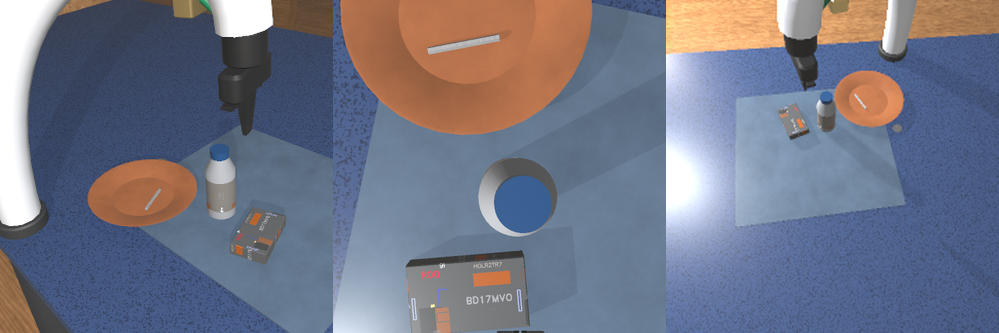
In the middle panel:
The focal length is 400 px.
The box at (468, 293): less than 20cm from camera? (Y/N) N.
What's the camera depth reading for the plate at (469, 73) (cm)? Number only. 32.1
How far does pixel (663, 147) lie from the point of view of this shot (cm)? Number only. 33.1
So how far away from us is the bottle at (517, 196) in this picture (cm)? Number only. 20.6
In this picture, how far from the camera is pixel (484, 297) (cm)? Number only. 30.8
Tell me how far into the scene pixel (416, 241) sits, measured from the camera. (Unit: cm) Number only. 32.7
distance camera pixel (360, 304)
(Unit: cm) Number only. 32.7
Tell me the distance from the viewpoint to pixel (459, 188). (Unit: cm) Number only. 32.7
